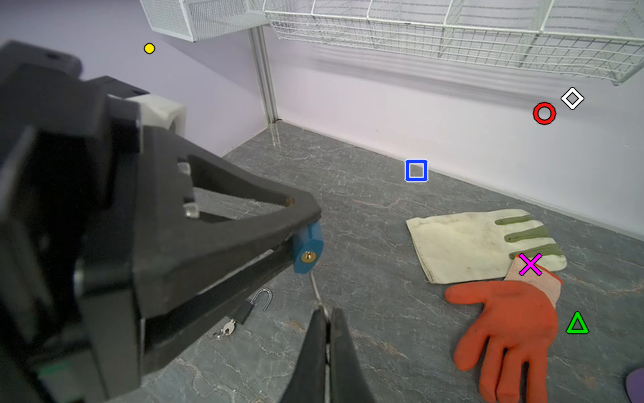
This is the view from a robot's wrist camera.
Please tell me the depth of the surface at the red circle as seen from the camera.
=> The picture puts the surface at the red circle at a depth of 43.3 cm.
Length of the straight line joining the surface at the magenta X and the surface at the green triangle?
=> The estimated distance from the surface at the green triangle to the surface at the magenta X is 8.5 cm.
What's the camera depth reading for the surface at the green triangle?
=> The surface at the green triangle has a depth from the camera of 32.6 cm.
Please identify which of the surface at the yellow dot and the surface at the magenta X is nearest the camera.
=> Between the surface at the yellow dot and the surface at the magenta X, the lens is nearest to the surface at the magenta X.
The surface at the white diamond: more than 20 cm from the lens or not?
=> Yes
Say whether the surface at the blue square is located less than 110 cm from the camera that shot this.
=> Yes
